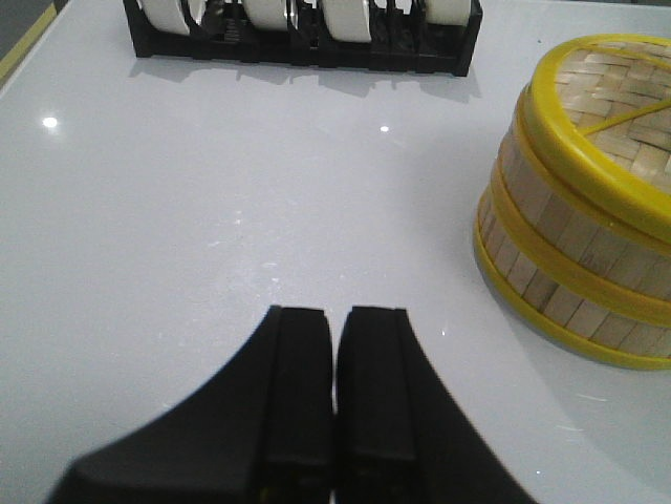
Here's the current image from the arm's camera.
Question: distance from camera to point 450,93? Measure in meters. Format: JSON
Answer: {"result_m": 0.605}

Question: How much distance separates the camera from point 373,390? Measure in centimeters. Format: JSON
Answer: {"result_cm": 8.6}

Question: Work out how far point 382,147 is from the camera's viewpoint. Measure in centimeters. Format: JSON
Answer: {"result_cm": 53.3}

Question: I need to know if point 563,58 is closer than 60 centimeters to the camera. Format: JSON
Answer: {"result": true}

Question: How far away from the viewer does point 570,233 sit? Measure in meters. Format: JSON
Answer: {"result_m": 0.328}

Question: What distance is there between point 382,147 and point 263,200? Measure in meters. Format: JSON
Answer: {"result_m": 0.143}

